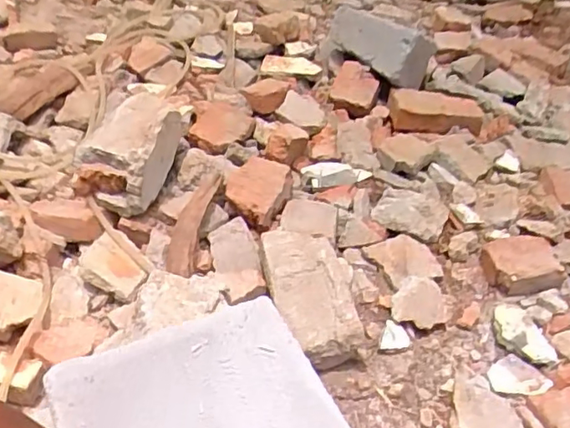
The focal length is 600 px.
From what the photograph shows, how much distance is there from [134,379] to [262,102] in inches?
26.65

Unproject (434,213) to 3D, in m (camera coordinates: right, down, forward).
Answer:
(0.217, -0.001, 0.869)

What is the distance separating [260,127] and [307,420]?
0.671 metres

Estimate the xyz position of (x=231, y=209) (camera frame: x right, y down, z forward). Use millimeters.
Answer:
(-79, -7, 891)

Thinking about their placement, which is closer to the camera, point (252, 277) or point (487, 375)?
point (487, 375)

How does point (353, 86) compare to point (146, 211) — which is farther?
point (353, 86)

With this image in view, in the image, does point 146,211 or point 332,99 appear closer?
point 146,211

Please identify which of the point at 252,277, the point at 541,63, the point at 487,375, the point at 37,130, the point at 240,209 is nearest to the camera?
the point at 487,375

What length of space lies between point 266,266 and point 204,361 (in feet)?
1.002

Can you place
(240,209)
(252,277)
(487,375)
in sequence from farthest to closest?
(240,209) → (252,277) → (487,375)

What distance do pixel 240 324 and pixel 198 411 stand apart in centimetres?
8.6

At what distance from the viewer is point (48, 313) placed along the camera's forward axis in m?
0.768

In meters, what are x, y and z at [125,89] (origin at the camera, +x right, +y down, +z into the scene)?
(-0.290, -0.226, 1.091)

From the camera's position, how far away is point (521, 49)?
116.6cm

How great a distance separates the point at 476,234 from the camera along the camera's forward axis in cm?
86.9

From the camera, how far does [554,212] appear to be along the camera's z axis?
0.899 meters

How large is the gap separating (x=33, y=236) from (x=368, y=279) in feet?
1.588

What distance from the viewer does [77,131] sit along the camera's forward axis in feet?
3.331

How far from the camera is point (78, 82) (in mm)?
1048

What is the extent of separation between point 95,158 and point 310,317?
0.397 meters

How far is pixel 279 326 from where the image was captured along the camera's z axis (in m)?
0.513

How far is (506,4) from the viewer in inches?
50.49

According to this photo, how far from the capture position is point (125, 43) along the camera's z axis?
3.847 feet
